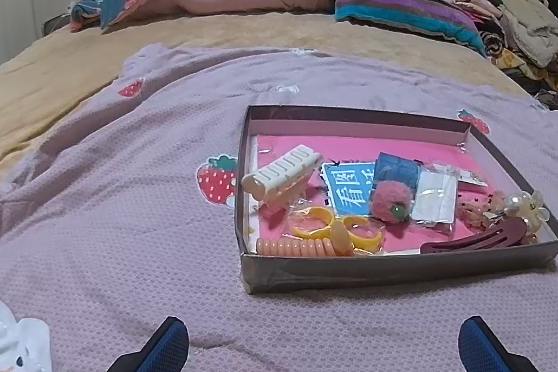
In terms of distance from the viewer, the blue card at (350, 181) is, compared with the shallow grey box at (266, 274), farther.
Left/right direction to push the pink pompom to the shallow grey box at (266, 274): left.
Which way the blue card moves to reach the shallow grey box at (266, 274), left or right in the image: left.
